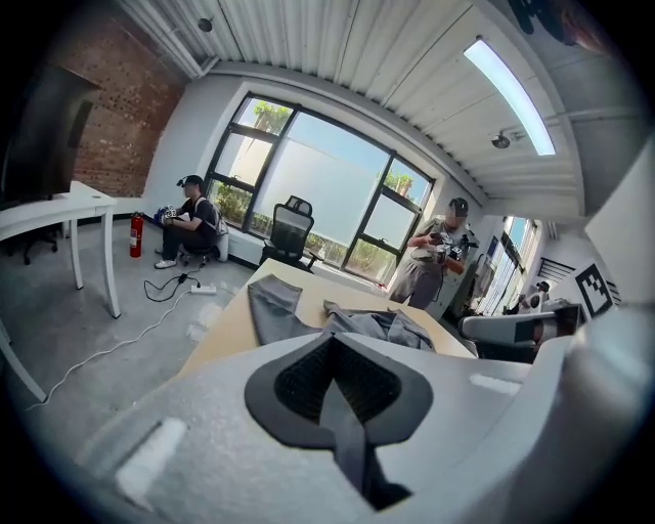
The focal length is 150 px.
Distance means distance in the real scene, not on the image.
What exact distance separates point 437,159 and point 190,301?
347.3cm

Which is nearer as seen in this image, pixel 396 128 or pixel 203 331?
pixel 203 331

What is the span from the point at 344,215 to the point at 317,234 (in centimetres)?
51.0

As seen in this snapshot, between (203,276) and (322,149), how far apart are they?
2.31 m

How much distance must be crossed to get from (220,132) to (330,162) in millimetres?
1723

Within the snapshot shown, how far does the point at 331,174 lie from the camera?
7.055 feet

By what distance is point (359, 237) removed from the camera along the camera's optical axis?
239.6 cm

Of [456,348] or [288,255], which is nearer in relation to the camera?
[456,348]

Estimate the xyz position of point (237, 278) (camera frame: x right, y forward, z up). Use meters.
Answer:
(-1.088, 1.661, -0.252)

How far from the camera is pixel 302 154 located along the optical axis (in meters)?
2.02

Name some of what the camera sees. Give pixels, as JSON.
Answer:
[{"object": "person", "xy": [418, 277]}]

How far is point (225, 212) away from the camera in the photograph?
6.856ft

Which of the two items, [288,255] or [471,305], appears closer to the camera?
[288,255]

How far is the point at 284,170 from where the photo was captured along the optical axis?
2052 mm

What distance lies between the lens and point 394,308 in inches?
28.32

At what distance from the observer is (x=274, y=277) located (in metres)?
0.51

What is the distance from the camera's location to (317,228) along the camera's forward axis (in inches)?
92.25

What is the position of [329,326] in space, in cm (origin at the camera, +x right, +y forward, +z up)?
(-0.2, 33.6, -15.9)
